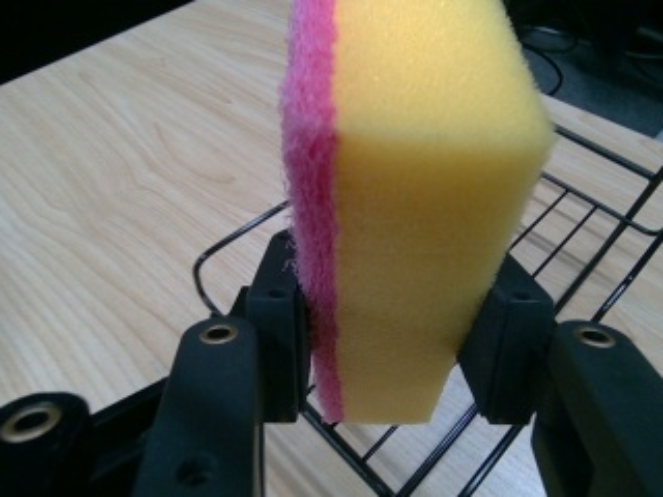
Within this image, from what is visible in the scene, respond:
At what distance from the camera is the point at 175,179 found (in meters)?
0.321

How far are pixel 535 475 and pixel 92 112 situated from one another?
39.9 centimetres

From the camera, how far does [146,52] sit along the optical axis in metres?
0.430

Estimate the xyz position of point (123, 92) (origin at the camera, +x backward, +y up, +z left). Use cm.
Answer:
(-39.1, 13.5, 17.9)

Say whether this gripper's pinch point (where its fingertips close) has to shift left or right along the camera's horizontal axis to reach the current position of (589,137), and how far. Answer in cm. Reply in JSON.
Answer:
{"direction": "right", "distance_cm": 18.4}

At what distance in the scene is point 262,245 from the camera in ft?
0.924

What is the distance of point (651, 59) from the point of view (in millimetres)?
1536

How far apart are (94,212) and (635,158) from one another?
1.249ft

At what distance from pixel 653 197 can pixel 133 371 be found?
33.8 cm

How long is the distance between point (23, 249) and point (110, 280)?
69mm

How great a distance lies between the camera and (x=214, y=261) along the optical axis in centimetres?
27.5

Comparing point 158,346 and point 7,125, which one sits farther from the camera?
point 7,125

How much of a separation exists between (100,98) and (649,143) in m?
0.440

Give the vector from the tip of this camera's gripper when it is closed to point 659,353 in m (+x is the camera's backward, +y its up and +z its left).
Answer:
(-0.115, -0.048, -0.158)

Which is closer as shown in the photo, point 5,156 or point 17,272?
point 17,272

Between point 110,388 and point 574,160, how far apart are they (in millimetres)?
329

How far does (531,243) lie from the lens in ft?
0.901

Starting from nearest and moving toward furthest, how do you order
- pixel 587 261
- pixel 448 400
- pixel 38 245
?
pixel 448 400 < pixel 587 261 < pixel 38 245

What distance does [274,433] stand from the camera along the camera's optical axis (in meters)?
0.211

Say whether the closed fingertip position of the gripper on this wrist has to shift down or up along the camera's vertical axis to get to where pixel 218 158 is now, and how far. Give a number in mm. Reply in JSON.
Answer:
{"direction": "up", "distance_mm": 73}

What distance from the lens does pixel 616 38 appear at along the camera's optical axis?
1.234m

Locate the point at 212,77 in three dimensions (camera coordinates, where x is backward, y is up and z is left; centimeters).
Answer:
(-40.0, 15.1, 10.5)

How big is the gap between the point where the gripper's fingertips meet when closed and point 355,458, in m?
0.087

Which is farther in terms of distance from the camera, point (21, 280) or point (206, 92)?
point (206, 92)

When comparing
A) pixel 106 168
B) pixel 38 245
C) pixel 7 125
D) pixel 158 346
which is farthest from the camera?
pixel 7 125

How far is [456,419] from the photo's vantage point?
21.1 centimetres

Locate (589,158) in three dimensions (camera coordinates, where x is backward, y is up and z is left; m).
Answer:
(-0.319, 0.065, -0.187)
